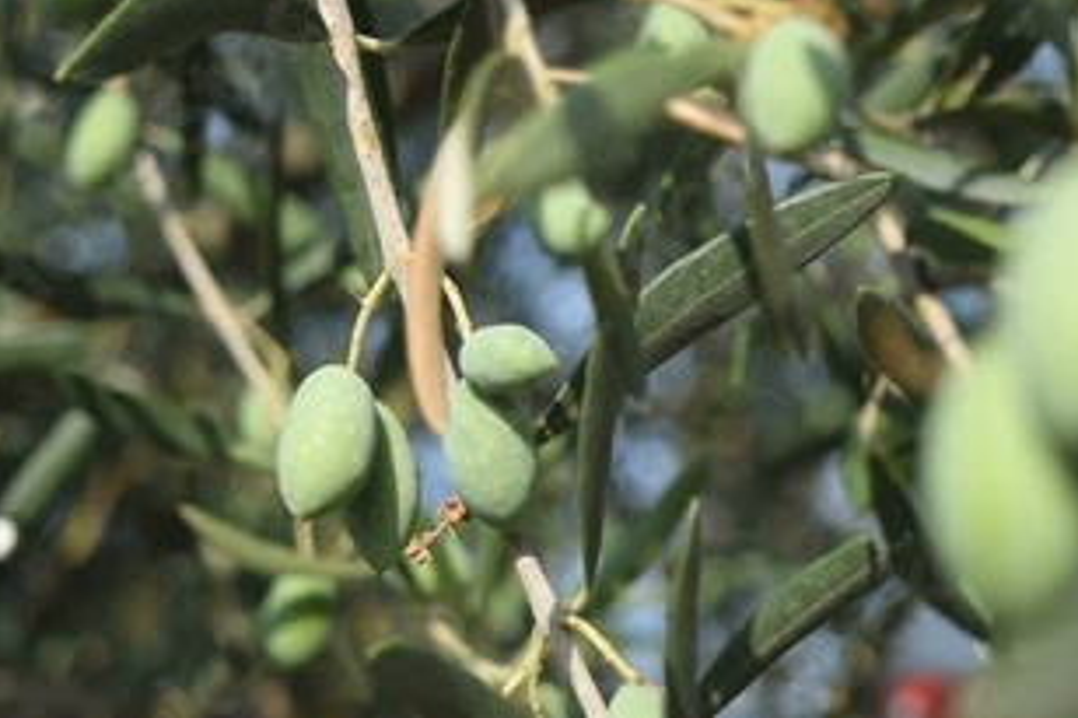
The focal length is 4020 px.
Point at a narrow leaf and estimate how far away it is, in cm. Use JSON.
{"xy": [726, 278], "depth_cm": 47.2}
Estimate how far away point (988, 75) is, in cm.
64.4
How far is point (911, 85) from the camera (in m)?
0.66
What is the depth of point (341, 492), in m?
0.44
